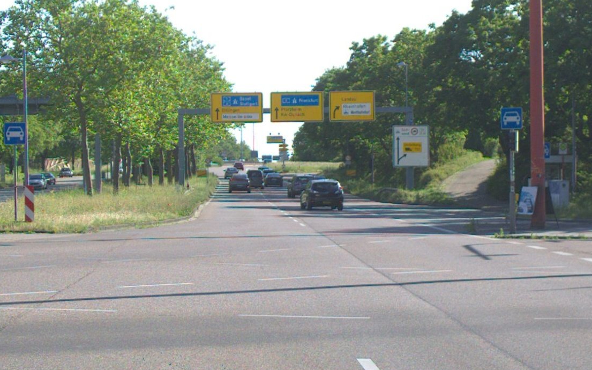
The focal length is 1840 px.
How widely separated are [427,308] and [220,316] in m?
2.85

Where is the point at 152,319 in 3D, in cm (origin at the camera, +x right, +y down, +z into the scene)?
(-154, 144, 1972)

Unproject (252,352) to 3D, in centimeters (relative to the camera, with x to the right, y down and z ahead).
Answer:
(-39, 147, 1619)

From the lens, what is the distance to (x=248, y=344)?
17.0m

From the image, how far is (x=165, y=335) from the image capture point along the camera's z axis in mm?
17795

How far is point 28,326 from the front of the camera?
61.8 feet

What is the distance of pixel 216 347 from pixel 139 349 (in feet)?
2.49

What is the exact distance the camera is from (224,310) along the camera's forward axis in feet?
69.1

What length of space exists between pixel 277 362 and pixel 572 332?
4.21 m

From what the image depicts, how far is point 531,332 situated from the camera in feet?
61.6

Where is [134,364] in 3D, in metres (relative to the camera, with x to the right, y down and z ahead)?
(-1.33, 1.47, 15.07)

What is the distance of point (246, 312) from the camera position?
813 inches

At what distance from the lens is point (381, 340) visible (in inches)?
684

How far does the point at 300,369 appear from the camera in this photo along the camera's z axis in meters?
15.0

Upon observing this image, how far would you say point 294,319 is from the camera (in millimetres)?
19929

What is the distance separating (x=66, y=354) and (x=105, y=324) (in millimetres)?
3087
